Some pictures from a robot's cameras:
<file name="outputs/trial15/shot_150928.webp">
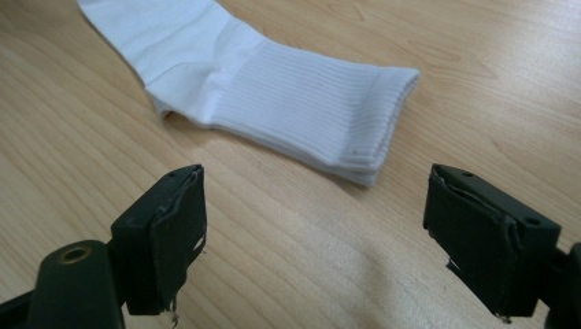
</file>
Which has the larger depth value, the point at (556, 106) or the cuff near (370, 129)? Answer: the point at (556, 106)
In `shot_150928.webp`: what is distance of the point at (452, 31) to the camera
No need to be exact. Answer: About 21 cm.
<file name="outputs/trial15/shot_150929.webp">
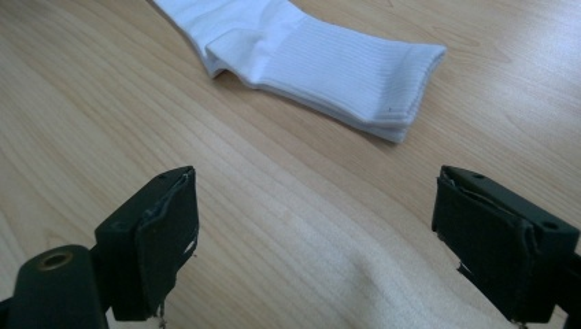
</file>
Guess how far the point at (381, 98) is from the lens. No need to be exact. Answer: Somewhere near 19 cm.
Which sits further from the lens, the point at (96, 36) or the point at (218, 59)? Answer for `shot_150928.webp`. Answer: It would be the point at (96, 36).
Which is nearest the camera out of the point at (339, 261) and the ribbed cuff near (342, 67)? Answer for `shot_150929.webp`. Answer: Looks like the point at (339, 261).
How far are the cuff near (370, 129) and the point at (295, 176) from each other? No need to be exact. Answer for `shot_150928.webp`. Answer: Somewhere around 5 cm.
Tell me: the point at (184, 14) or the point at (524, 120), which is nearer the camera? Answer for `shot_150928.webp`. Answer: The point at (524, 120) is closer to the camera.
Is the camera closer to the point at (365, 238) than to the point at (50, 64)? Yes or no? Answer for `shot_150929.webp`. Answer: yes
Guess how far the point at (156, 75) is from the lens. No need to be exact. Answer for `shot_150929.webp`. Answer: Somewhere near 21 cm.
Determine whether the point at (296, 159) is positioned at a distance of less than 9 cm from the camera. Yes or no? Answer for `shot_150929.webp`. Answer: no
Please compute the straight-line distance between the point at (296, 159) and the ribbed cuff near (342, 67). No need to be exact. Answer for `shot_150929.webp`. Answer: roughly 7 cm
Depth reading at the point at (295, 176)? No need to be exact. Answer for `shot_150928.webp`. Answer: Around 16 cm.
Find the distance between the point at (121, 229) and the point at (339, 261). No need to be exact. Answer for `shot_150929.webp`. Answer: Just about 11 cm.
